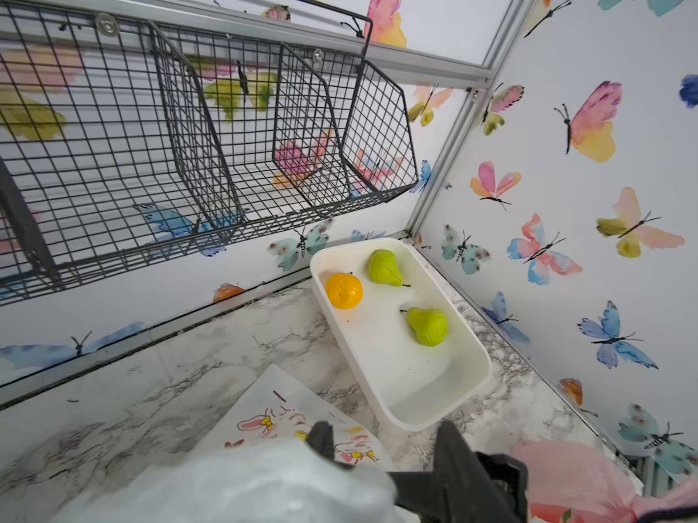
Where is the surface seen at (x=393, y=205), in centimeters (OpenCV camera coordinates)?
(11.8, -13.4, 74.7)

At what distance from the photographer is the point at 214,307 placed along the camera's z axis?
1.768 feet

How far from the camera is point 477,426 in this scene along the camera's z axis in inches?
20.17

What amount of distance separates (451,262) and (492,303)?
14.8 centimetres

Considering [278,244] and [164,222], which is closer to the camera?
[164,222]

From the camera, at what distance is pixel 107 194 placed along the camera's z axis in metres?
0.353

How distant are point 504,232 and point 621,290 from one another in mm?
247

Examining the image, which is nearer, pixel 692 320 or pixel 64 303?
pixel 64 303

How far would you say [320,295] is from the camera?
1.752ft

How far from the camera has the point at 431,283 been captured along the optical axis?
628 millimetres

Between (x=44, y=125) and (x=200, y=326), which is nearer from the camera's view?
(x=44, y=125)

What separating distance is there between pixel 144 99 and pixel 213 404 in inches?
14.15

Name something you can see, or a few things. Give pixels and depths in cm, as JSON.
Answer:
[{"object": "doodle bag", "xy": [271, 415], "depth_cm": 44.5}]

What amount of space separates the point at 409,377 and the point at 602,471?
0.972 ft

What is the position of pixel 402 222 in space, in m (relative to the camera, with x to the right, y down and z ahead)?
(0.157, -0.104, 0.836)

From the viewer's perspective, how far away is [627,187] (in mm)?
470

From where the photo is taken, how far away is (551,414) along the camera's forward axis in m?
0.565

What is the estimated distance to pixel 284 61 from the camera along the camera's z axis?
33.1 centimetres
